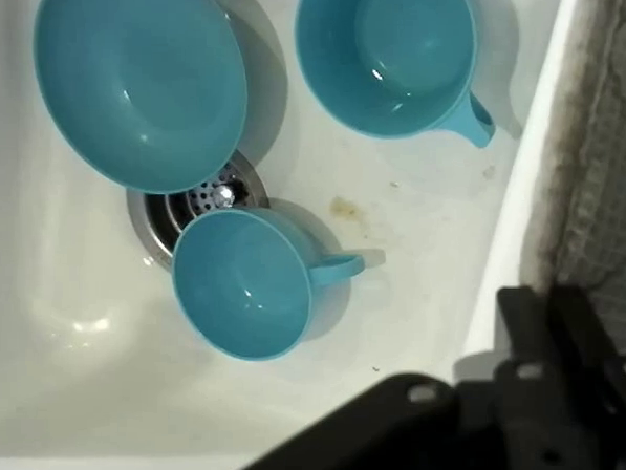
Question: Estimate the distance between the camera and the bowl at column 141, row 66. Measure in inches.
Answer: 19.6 inches.

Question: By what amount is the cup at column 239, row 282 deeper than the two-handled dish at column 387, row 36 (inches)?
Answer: 3.6 inches.

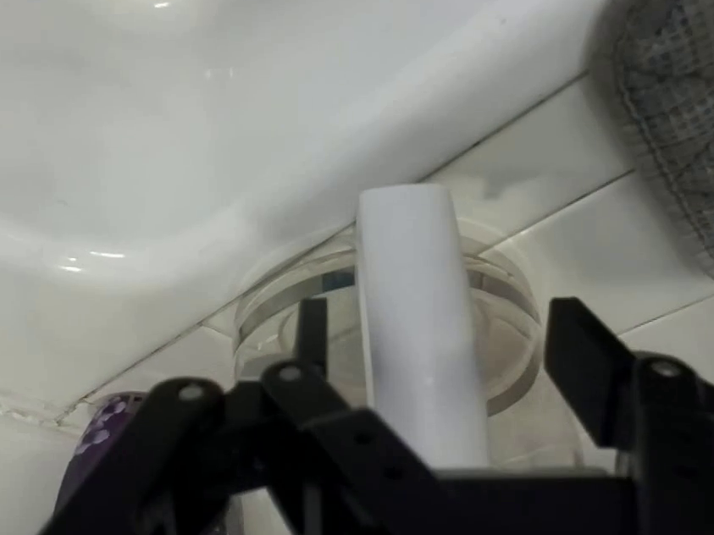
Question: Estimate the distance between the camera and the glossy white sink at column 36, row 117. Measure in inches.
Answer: 11.4 inches.

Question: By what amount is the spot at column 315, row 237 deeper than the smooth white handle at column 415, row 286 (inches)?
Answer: 3.0 inches.

